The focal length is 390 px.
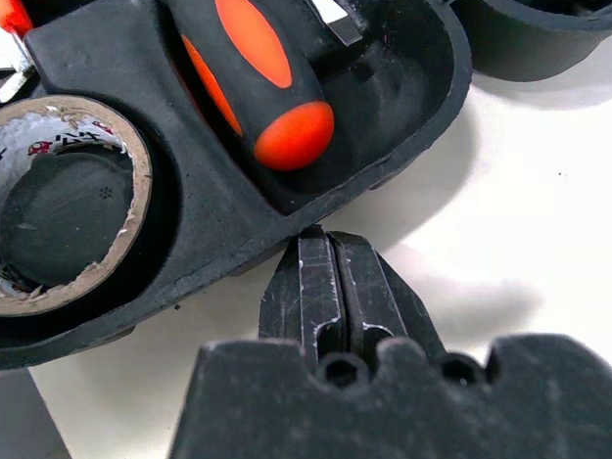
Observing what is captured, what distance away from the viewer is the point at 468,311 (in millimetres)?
106

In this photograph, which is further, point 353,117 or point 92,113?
point 353,117

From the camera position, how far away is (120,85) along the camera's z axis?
0.345 ft

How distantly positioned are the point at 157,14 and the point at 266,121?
4.8cm

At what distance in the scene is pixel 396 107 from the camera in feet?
0.402

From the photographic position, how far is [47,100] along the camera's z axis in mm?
100

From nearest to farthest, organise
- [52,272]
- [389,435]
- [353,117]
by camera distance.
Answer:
[389,435], [52,272], [353,117]

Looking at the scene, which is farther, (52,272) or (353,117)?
(353,117)

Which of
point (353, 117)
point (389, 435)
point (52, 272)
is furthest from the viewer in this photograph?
point (353, 117)

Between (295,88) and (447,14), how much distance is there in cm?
4.5

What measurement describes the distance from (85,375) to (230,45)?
9.8 centimetres

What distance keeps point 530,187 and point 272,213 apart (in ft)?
0.254

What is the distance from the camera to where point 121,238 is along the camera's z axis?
8.5 cm

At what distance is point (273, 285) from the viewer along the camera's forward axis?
82mm

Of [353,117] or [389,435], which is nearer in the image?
[389,435]

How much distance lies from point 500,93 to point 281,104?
7.4 cm

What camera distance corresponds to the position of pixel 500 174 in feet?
0.384

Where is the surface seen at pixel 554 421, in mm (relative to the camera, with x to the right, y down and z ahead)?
(29, 22, 45)

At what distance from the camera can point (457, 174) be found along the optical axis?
0.118 metres

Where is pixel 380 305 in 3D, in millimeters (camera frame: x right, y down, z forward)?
(13, 13, 68)

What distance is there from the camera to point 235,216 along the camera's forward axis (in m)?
0.094

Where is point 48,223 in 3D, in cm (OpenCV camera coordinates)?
(-7.0, -0.2, 10.5)

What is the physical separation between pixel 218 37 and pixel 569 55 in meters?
0.099
